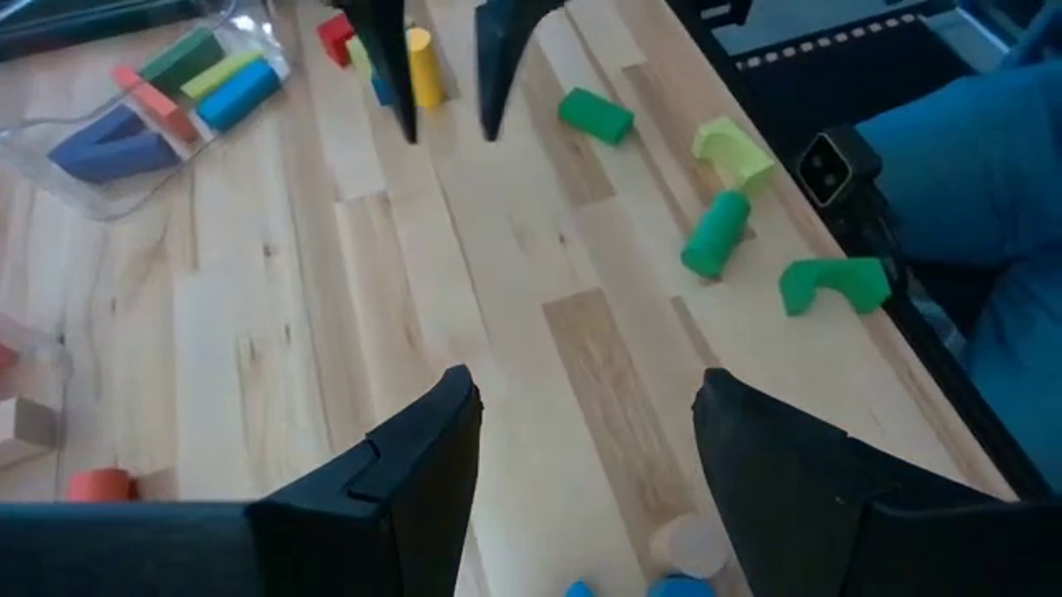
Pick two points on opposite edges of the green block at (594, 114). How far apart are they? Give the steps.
Real span ≈ 6.3 cm
Endpoints: (564, 100), (628, 131)
Span in pixels = √((628 - 564)² + (131 - 100)²) = 71 px
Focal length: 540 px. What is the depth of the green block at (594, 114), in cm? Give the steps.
Depth = focal length × real span / span in pixels = 540 × 6.3 / 71 = 47.9 cm
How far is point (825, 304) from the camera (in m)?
0.384
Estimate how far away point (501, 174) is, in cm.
44.7
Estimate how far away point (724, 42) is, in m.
1.684
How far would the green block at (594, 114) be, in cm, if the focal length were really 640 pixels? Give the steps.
Depth = focal length × real span / span in pixels = 640 × 6.3 / 71 = 56.8 cm
